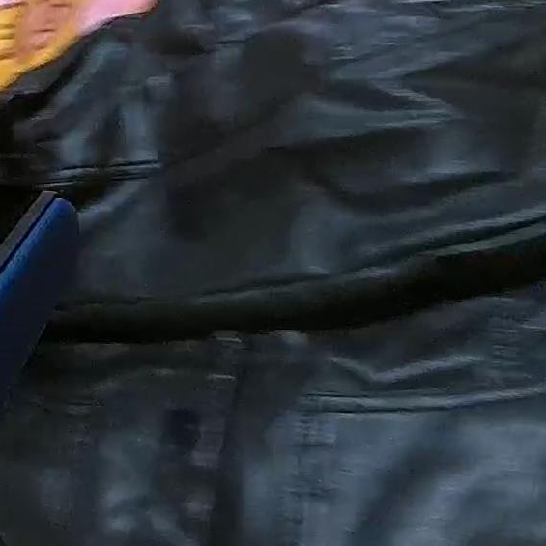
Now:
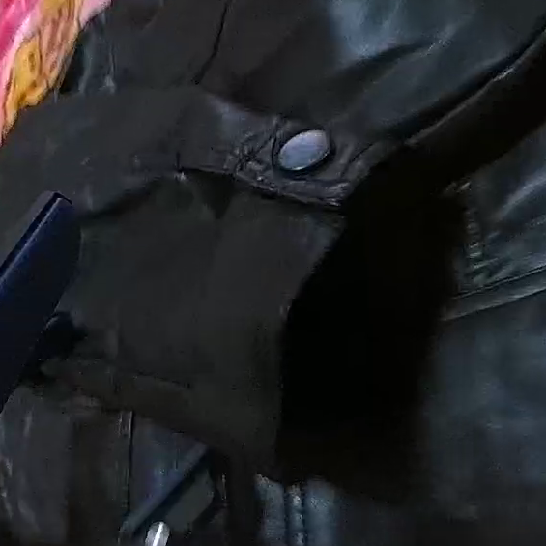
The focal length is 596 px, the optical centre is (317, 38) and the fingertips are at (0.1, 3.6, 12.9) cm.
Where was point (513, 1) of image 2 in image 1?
out of view
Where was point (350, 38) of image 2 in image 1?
[441, 151]
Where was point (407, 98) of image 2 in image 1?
[478, 212]
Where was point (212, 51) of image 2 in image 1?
[268, 112]
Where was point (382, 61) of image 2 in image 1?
[469, 179]
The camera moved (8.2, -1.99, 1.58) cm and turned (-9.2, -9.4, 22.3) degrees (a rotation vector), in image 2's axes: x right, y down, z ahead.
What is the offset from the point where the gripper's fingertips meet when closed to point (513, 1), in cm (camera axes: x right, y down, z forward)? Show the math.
Match in image 1: out of view, so can't triangulate
Depth by eye ≈ 17.1 cm
Right of the camera ≈ 5.9 cm
Down from the camera ≈ -1.1 cm
Offset = (right, down, depth) - fingertips = (5.9, -1.1, 17.1) - (0.1, 3.6, 12.9) = (5.8, -4.7, 4.2) cm
Between the fingers? no
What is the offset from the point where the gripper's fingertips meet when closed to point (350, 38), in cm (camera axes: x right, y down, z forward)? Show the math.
Match in image 1: (441, 151)
Lens distortion: small
Corrected for the turn = (441, 151) rotated by (9.2, 9.4, -22.3) degrees = (560, -17)
Disparity in x = 560 - 350 = 210 px
Pixels from centre = 560 - 317 = 243 px
Depth = (focal length × move right - pixels from centre × move ahead) / disparity = (596 × 8.2 - 243 × 1.58) / 210 = (4887.2 - 383.94) / 210 = 4503.26 / 210 = 21.4 cm
Right of the camera = (x - centre x) × depth / focal length = (350 - 317) × 21.4 / 596 = 1.2 cm
Down from the camera = (y - centre y) × depth / focal length = (38 - 38) × 21.4 / 596 = 0.0 cm
Offset = (right, down, depth) - fingertips = (1.2, 0.0, 21.4) - (0.1, 3.6, 12.9) = (1.1, -3.6, 8.5) cm
Between the fingers? no
